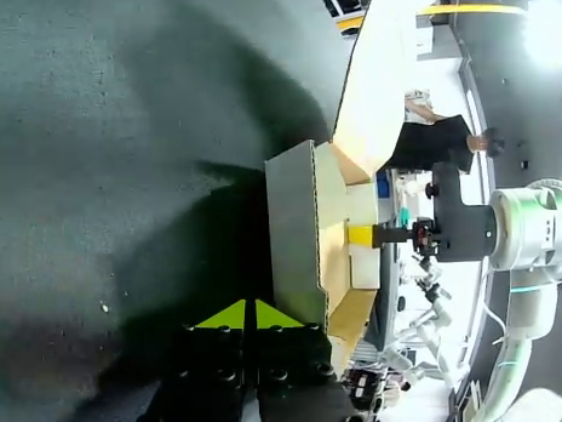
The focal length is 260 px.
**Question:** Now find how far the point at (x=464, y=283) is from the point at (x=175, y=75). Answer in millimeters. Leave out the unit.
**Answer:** 5228

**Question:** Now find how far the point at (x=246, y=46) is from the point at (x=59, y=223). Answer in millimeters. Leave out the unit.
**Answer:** 147

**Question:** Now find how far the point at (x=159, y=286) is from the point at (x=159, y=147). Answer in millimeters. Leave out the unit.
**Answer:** 50

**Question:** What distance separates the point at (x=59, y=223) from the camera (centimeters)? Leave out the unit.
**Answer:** 5.0

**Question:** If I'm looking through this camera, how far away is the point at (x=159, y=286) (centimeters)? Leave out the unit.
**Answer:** 8.0

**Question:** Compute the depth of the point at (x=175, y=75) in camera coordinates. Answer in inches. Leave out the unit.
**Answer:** 3.5

